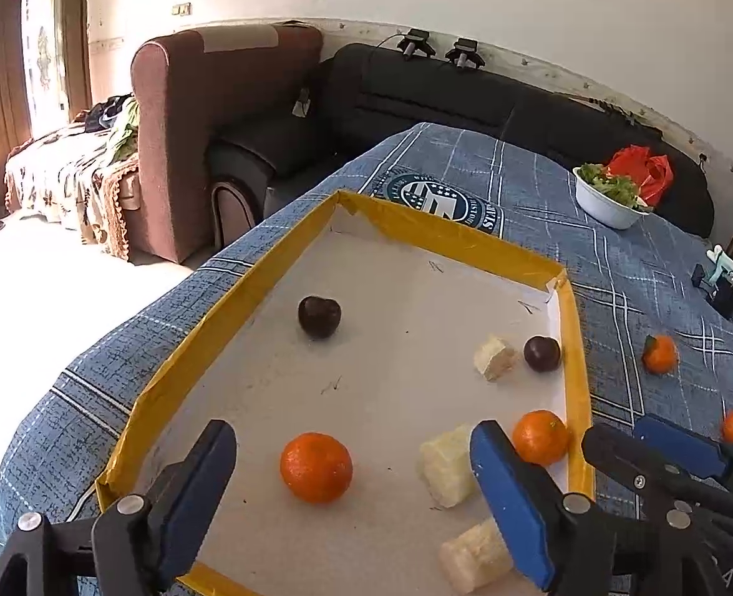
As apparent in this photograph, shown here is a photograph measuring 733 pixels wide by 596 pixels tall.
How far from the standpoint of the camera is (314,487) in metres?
0.16

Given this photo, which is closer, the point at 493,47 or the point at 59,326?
the point at 59,326

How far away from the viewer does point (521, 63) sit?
139.0cm

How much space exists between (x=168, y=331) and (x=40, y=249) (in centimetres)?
197.0

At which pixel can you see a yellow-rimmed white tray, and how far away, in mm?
[236,303], 231 mm

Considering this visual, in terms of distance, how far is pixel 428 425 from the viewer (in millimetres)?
220

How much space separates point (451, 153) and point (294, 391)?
512mm

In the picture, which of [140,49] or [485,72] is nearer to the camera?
[140,49]

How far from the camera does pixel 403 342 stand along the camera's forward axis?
0.27m

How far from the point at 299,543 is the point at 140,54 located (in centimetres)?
137.5

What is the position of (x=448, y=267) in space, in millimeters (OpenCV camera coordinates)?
(76, -29, 351)

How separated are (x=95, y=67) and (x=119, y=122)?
1.45 m

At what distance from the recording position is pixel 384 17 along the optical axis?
1.47 meters

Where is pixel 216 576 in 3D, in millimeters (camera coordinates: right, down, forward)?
(-64, 119, 124)

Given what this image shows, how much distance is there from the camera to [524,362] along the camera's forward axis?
0.898 feet

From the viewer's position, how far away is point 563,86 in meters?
1.37

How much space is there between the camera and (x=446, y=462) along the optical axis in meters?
0.17

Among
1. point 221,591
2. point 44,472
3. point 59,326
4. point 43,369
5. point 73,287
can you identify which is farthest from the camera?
point 73,287
